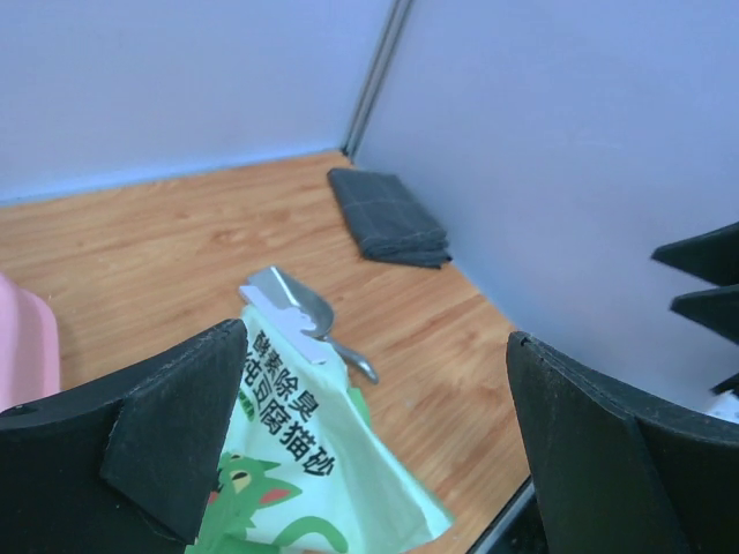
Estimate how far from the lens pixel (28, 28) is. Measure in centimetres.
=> Approx. 50.4 cm.
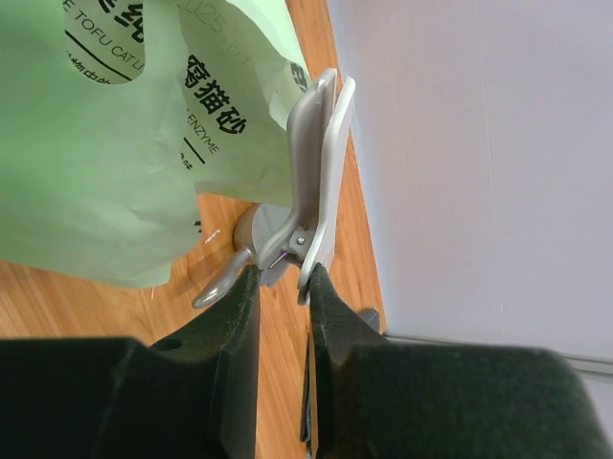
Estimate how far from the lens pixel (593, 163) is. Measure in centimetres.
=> Approx. 56.8 cm.
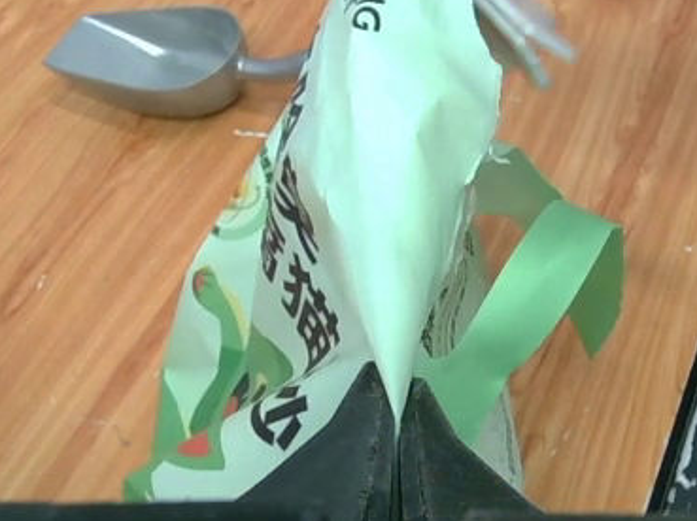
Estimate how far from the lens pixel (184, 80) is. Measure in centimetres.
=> Approx. 49.0 cm.
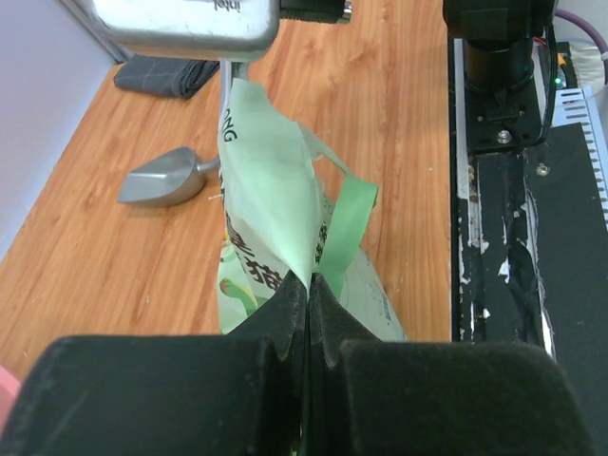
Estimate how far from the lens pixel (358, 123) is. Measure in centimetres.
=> Approx. 46.6 cm.
